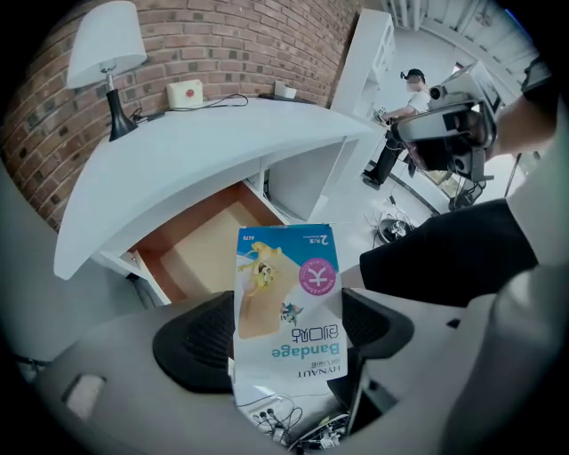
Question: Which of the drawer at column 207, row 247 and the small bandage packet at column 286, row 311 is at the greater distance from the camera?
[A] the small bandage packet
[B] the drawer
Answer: [B]

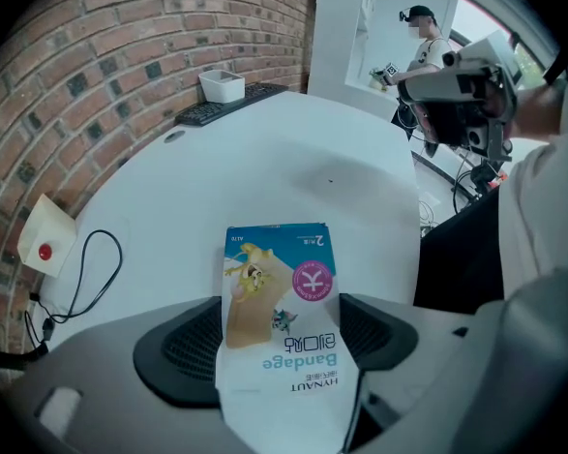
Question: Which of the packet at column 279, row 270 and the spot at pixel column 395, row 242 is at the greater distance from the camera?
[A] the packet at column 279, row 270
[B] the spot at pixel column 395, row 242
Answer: [B]

